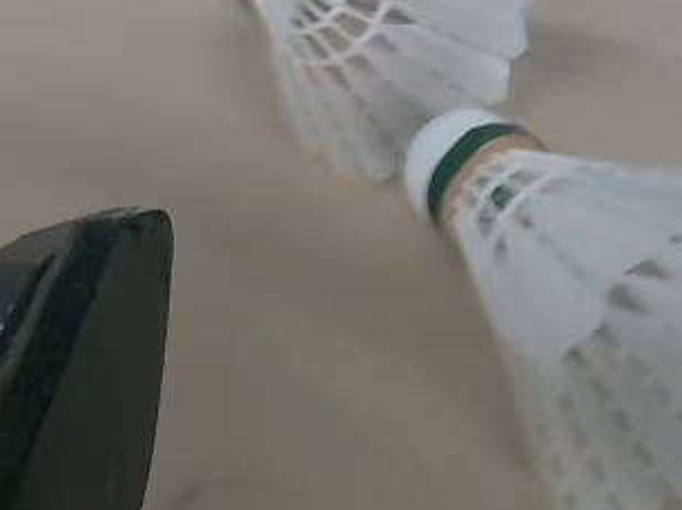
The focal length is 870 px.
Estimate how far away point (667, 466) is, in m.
0.132
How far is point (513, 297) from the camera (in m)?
0.148
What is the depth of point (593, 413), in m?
0.137
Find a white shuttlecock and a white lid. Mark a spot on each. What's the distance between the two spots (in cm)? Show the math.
White shuttlecock: at (388, 1), depth: about 19.9 cm
White lid: at (449, 128), depth: about 18.4 cm
Offset in the image plane: about 3.2 cm
Depth offset = 19.9 - 18.4 = 1.5 cm
Distance = sqrt(offset in the image plane^2 + depth offset^2) = sqrt(3.2^2 + 1.5^2) = 3.5 cm
